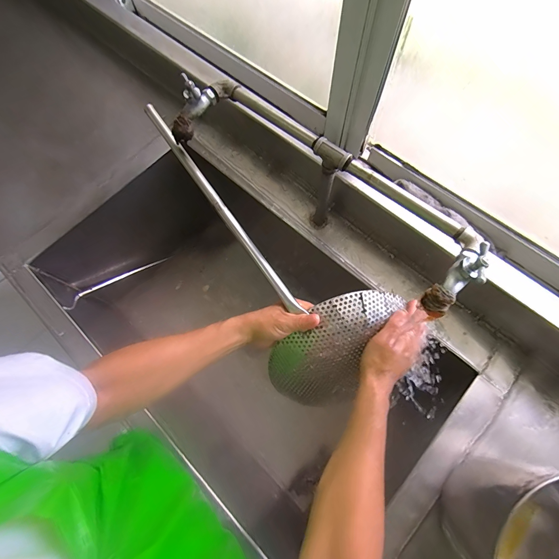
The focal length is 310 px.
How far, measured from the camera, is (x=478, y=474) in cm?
47.8

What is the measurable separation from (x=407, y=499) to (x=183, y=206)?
0.837 meters

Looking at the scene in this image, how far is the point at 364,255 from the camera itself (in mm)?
638

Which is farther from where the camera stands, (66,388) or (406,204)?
(406,204)

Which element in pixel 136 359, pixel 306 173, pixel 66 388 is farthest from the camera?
pixel 306 173

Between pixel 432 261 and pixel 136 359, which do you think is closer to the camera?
pixel 136 359

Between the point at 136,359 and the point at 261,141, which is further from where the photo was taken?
the point at 261,141

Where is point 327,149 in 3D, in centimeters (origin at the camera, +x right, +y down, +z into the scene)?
(7.6, -20.5, 48.4)

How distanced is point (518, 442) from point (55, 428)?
66.1cm

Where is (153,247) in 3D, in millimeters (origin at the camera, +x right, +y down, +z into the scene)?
(-385, -97, 934)

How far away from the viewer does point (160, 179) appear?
2.505 feet

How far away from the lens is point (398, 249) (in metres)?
0.631

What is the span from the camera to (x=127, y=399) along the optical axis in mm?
403

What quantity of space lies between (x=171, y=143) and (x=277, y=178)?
24.9 centimetres

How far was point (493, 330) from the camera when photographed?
573 mm

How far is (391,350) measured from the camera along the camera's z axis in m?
0.453

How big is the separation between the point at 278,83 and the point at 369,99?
24.2 cm

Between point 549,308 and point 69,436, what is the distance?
686mm

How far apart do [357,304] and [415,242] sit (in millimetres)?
241

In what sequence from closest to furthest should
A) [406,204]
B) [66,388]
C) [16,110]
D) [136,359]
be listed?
[66,388] < [136,359] < [406,204] < [16,110]

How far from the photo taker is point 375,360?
0.456 meters

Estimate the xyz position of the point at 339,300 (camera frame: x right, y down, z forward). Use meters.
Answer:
(0.092, 0.032, 0.469)

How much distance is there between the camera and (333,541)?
1.103ft
